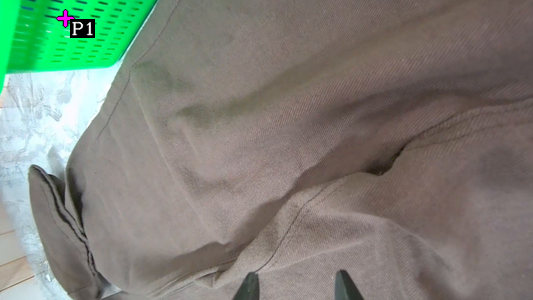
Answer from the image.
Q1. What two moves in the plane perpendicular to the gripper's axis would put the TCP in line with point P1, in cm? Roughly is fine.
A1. left: 16 centimetres and up: 10 centimetres

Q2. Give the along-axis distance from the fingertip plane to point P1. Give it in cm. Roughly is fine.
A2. approx. 12 centimetres

